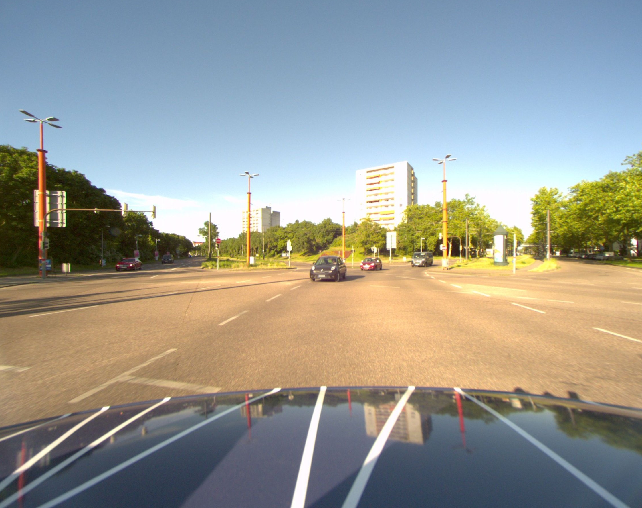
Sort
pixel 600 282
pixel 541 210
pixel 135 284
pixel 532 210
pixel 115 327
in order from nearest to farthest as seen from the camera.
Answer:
pixel 115 327, pixel 135 284, pixel 600 282, pixel 541 210, pixel 532 210

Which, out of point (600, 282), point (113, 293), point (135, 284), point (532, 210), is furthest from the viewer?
point (532, 210)

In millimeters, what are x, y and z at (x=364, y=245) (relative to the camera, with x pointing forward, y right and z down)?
(72011, 12031, -2347)

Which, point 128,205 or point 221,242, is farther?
point 221,242

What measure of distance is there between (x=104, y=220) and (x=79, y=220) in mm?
2559

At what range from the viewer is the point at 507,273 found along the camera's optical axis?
2656 cm

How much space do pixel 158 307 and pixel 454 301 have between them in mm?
10635

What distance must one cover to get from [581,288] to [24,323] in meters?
24.0

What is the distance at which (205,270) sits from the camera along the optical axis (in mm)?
28396

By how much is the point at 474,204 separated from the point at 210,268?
50495 millimetres

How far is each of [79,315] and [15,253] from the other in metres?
34.2

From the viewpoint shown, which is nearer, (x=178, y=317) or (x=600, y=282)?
(x=178, y=317)

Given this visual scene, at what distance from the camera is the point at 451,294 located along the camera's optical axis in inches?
465

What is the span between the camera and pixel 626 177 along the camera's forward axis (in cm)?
3337

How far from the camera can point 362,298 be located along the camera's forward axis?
10576mm

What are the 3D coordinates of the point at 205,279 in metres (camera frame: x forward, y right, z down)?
(18.39, -8.09, 1.78)

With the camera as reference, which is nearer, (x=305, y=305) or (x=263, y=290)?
(x=305, y=305)

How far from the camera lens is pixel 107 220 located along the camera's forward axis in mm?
36279

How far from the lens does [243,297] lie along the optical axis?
411 inches

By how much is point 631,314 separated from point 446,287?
7.31 metres

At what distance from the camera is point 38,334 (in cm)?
590

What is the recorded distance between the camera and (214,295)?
1103cm

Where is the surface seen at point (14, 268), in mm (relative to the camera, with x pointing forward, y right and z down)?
(26717, -30952, 1486)
